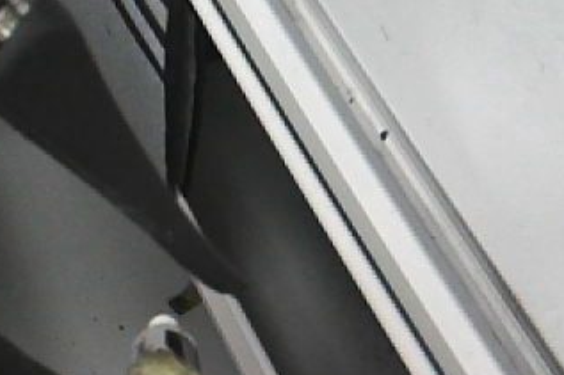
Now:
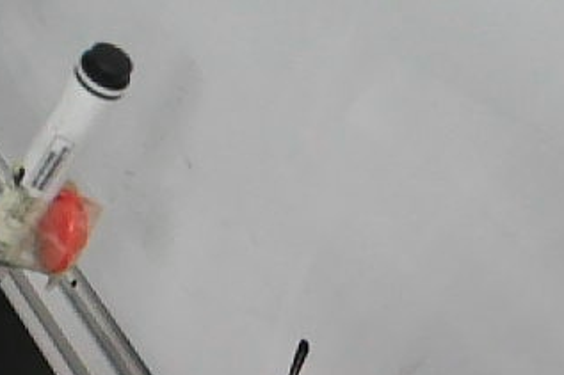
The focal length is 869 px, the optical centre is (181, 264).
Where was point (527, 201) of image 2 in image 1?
out of view
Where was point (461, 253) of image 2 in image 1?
out of view
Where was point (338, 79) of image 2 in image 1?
out of view
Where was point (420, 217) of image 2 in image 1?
out of view
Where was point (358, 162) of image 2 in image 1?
out of view
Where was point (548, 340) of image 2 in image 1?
out of view
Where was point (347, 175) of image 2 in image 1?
out of view
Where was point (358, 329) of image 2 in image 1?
out of view
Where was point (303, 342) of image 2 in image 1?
out of view
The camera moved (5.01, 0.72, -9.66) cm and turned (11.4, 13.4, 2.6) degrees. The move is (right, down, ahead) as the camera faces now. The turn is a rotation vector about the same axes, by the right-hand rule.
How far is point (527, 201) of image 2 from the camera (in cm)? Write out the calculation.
In image 1: out of view, so can't triangulate
Depth by eye ≈ 19.5 cm
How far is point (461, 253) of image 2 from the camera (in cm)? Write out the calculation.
In image 1: out of view, so can't triangulate
Depth by eye ≈ 21.5 cm
